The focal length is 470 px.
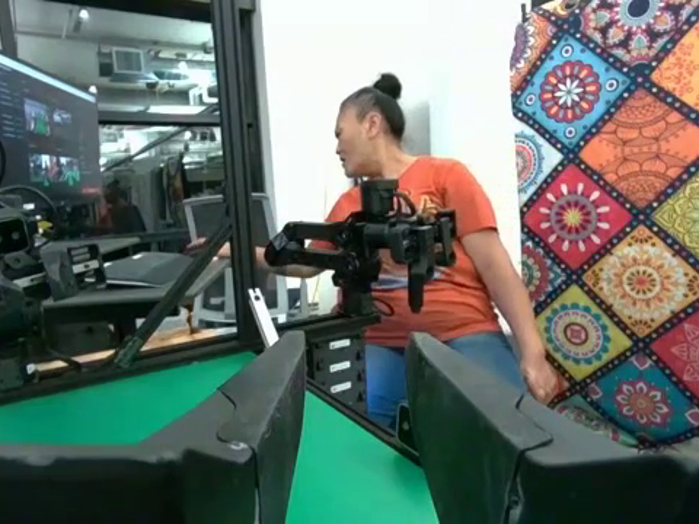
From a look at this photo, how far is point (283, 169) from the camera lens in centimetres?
336.4

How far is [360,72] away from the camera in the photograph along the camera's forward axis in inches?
136.65

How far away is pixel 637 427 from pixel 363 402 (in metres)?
1.36

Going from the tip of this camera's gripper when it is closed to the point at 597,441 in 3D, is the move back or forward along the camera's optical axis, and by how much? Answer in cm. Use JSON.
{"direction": "back", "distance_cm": 4.8}

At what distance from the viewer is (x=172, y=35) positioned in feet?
10.99

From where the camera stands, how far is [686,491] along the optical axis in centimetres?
3.7

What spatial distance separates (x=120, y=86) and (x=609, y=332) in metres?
3.34

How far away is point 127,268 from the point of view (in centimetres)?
118.7

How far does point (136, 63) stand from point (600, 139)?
303.0cm

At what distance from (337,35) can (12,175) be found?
2.78m

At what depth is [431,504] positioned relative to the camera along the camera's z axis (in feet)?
1.37

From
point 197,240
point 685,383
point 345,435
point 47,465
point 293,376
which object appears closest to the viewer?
point 47,465

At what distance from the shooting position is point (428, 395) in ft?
0.29

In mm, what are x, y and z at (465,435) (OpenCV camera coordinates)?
(18, 27, 74)

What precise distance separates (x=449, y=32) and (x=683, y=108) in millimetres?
2006

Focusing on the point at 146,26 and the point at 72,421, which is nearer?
the point at 72,421

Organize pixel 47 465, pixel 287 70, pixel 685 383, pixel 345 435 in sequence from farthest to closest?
pixel 287 70, pixel 685 383, pixel 345 435, pixel 47 465

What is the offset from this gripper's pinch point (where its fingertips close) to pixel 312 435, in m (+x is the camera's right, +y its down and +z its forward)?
(-0.045, 0.179, 0.426)

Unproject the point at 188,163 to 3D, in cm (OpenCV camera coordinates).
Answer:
(-122.5, -74.6, 351.3)

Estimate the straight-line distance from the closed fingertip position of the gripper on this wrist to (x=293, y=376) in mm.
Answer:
33

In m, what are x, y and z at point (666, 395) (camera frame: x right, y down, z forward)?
(1.102, 0.466, 1.713)

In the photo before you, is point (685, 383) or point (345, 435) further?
point (685, 383)

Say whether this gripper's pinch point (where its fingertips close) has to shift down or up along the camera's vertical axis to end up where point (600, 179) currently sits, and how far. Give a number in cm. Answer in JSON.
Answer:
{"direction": "up", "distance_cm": 31.8}

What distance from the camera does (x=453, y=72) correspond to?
3261 millimetres

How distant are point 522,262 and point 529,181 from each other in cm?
33.6

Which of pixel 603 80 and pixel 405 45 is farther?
pixel 405 45

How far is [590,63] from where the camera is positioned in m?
1.74
